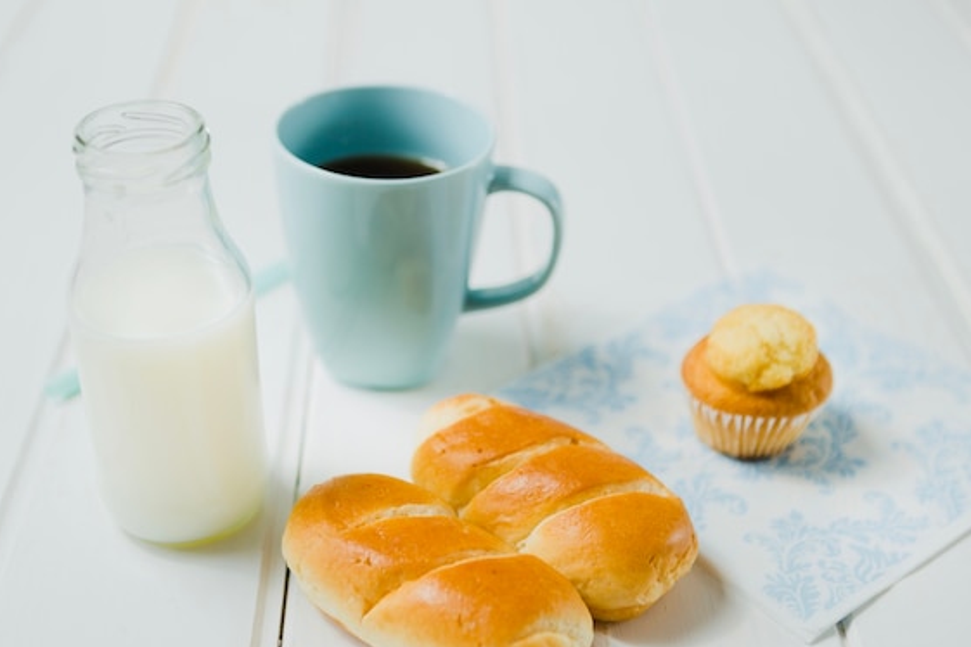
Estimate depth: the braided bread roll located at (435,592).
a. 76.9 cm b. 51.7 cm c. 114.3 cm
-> b
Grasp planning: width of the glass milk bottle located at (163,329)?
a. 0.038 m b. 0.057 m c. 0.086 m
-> b
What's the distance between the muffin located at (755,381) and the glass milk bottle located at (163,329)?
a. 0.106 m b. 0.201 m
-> b
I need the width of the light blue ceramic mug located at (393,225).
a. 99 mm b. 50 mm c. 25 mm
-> a
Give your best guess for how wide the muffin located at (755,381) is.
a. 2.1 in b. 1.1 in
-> a
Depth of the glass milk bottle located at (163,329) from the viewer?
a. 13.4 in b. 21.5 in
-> b
